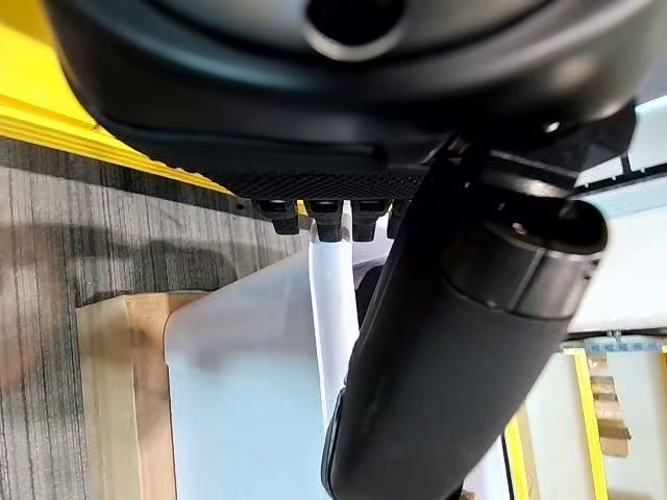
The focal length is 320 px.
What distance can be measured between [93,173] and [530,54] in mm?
642

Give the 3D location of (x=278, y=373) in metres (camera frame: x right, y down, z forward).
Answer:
(-0.062, 0.098, 0.280)

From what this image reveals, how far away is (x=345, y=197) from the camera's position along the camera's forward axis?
0.306ft

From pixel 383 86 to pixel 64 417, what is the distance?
0.601 meters

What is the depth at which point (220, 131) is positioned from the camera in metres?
0.056

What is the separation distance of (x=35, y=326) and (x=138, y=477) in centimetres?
24.4

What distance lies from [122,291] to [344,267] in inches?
18.24

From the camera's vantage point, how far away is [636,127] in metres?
0.061

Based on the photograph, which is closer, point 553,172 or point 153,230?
point 553,172

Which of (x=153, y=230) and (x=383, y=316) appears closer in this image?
(x=383, y=316)

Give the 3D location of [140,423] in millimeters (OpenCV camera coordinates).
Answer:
(-274, 211, 416)

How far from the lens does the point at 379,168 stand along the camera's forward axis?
66mm

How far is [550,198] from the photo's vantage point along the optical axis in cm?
6.6

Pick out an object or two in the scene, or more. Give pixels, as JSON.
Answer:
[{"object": "wall", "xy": [250, 397]}]

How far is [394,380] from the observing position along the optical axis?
0.261 ft

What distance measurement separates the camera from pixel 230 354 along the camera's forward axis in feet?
1.095

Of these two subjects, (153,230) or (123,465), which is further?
(153,230)

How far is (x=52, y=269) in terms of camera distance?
44.8 centimetres
